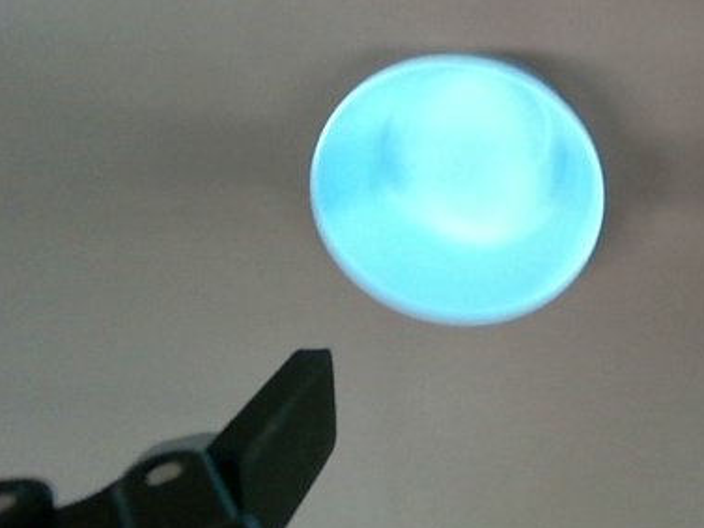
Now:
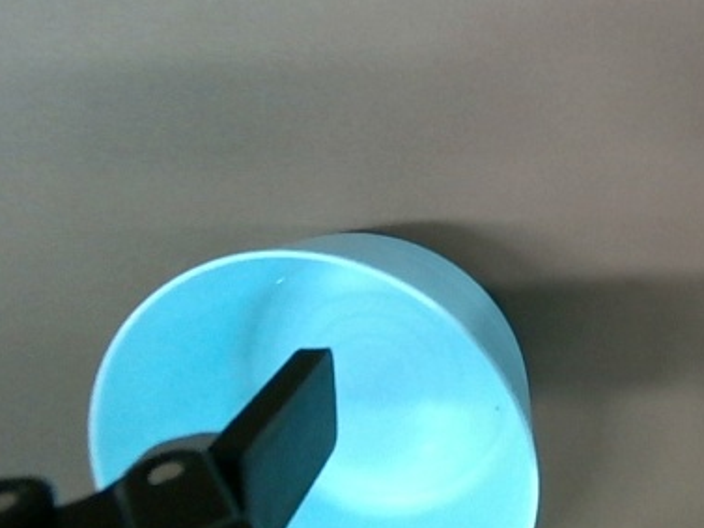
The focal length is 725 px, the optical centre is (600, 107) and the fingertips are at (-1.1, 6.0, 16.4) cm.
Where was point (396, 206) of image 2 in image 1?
[502, 36]
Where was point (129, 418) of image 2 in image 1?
[330, 183]
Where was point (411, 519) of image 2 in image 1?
[496, 251]
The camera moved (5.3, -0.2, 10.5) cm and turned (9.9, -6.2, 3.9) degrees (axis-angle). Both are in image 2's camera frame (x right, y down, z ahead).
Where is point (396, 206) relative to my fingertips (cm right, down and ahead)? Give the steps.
In image 1: (502, 36)
Lens distortion: small
Without the rotation = (502, 36) rotated by (-9.9, 6.2, -3.9) degrees = (581, 166)
Shift in x = 581 - 396 = 185 px
Pixels from centre = 581 - 600 = -19 px
Depth = (focal length × move right - pixels from centre × move ahead) / shift = (725 × 5.3 - (-19) × 10.5) / 185 = (3842.5 - (-199.5)) / 185 = 4042 / 185 = 21.8 cm
Right of the camera = (x - centre x) × depth / focal length = (396 - 600) × 21.8 / 725 = -6.1 cm
Down from the camera = (y - centre y) × depth / focal length = (206 - 107) × 21.8 / 725 = 3.0 cm
Offset = (right, down, depth) - fingertips = (-6.1, 3.0, 21.8) - (-1.1, 6.0, 16.4) = (-5.0, -3.0, 5.4) cm
Between the fingers? no
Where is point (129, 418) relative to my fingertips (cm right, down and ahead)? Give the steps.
In image 1: (330, 183)
Lens distortion: small
Without the rotation = (330, 183) rotated by (-9.9, 6.2, -3.9) degrees = (418, 324)
Shift in x = 418 - 129 = 289 px
Pixels from centre = 418 - 600 = -182 px
Depth = (focal length × move right - pixels from centre × move ahead) / shift = (725 × 5.3 - (-182) × 10.5) / 289 = (3842.5 - (-1911)) / 289 = 5753.5 / 289 = 19.9 cm
Right of the camera ≈ -13.1 cm
Down from the camera ≈ 8.7 cm
Offset = (right, down, depth) - fingertips = (-13.1, 8.7, 19.9) - (-1.1, 6.0, 16.4) = (-12.0, 2.7, 3.5) cm
Between the fingers? no
